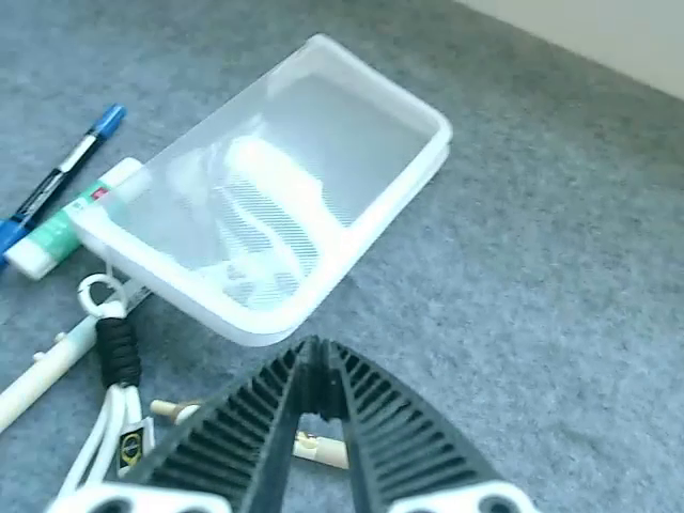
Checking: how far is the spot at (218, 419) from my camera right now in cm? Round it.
10
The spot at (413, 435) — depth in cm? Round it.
9
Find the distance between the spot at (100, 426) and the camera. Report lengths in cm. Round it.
21
